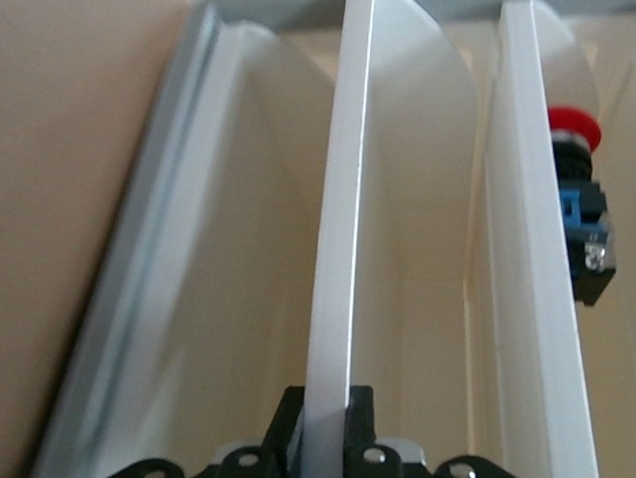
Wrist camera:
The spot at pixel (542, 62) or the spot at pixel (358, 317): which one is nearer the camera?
the spot at pixel (358, 317)

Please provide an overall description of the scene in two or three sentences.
The view shows pale, open compartments separated by upright white walls, with a plain brownish surface to the left. A push-button component with a red cap and a black and blue body is in the compartment on the right. Black gripper fingers are visible at the bottom edge, on either side of one of the white walls.

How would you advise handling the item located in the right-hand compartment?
It should be grasped gently by the sides of its body, without pressing its cap.

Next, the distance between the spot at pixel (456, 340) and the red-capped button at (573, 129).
around 21.5 centimeters

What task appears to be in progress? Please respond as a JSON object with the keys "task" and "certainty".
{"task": "gripping or positioning around the upright wall of a white compartment", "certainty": "moderate"}

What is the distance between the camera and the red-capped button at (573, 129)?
around 20.9 centimeters

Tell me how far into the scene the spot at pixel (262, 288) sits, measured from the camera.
around 27.8 centimeters

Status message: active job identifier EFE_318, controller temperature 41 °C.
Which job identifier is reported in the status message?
The reported job identifier is EFE_318.

